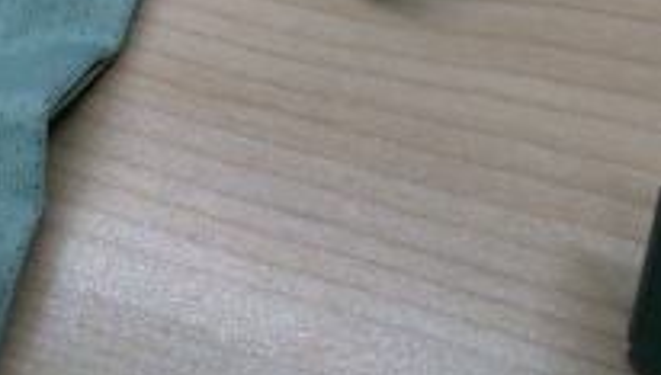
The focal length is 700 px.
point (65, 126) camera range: 4 inches
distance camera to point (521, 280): 4 inches
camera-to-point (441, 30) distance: 5 inches
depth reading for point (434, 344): 4 inches
